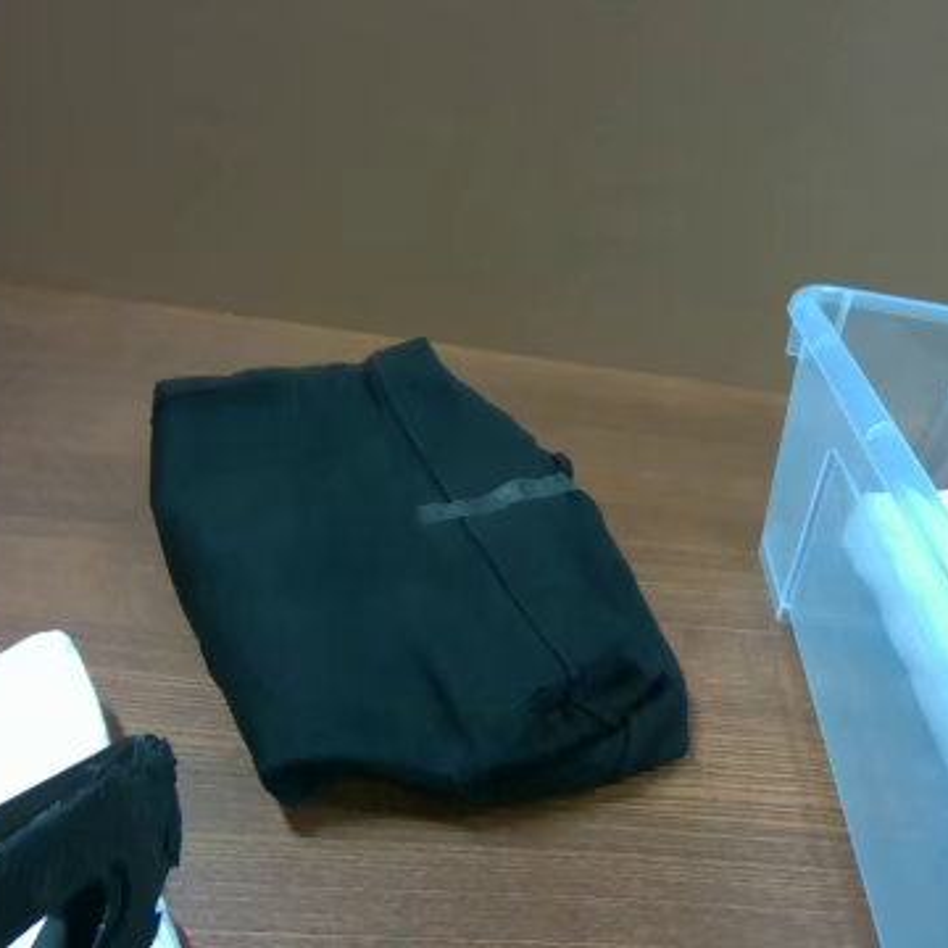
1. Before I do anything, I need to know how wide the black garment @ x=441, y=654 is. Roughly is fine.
Something like 16 cm.
